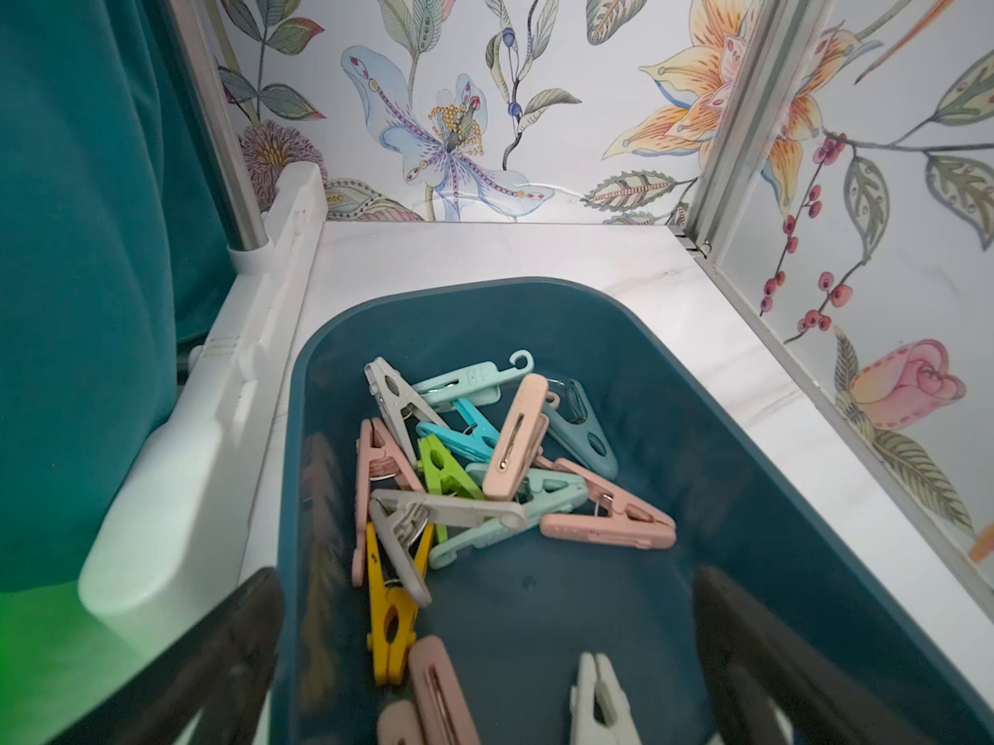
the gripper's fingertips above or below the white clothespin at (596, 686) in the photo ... Above.
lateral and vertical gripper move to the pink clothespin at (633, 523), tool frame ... Right by 6 cm, then down by 5 cm.
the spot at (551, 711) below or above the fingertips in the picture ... Below.
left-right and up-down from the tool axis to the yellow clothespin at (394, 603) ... Left by 4 cm, then down by 6 cm.
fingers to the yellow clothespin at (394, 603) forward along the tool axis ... 4 cm.
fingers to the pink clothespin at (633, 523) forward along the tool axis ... 7 cm.
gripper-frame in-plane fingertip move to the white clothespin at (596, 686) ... Right by 4 cm, then down by 7 cm.
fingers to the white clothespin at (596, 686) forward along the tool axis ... 2 cm.
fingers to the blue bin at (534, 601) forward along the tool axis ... 5 cm.
